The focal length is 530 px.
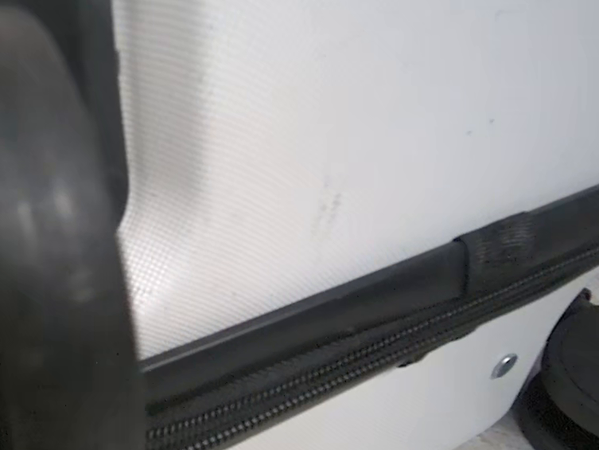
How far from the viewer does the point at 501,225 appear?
0.16 metres

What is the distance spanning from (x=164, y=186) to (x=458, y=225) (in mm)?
81

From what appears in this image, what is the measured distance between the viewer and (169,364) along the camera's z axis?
0.322 ft

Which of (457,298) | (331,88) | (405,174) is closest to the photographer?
(331,88)

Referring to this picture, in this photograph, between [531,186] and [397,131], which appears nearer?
[397,131]

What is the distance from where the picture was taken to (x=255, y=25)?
90 millimetres

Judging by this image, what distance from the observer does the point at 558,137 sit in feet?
0.52

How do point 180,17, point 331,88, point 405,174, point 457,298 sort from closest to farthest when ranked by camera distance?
1. point 180,17
2. point 331,88
3. point 405,174
4. point 457,298

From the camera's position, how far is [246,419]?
4.45 inches

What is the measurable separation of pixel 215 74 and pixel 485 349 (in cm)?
16.5

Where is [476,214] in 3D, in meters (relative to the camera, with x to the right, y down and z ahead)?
(0.039, -0.001, 0.151)

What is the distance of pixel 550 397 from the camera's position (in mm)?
251

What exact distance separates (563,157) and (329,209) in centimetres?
7.5

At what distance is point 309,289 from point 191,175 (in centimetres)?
4.1

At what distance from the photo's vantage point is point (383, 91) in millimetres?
113

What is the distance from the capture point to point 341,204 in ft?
0.39

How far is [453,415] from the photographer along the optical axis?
0.755 feet

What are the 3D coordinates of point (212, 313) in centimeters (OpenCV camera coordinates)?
(-1.7, 1.6, 10.5)

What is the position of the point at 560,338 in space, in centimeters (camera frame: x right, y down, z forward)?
(10.1, 4.6, 26.2)

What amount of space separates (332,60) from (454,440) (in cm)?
19.0

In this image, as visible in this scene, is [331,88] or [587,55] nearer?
[331,88]

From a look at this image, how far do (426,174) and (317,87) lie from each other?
0.04 m
